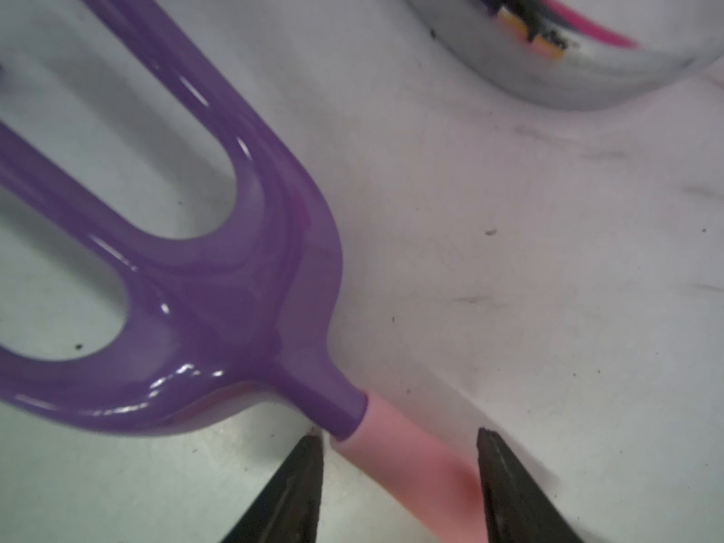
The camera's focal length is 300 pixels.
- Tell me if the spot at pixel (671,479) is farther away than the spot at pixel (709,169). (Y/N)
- Y
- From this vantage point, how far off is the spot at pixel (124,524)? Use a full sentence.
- Along the camera's viewing axis, the spot at pixel (124,524) is 0.092 meters out.
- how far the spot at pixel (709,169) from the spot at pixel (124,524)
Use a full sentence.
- From the spot at pixel (709,169) to the spot at pixel (124,524) it is 0.219 meters.
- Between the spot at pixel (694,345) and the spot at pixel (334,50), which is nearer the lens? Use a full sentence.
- Checking the spot at pixel (334,50) against the spot at pixel (694,345), the one with less depth is the spot at pixel (334,50).
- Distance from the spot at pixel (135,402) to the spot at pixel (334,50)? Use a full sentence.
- The spot at pixel (334,50) and the spot at pixel (135,402) sit about 0.089 meters from each other.
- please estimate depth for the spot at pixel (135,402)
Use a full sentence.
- Judging by eye, the spot at pixel (135,402) is 0.071 meters from the camera.
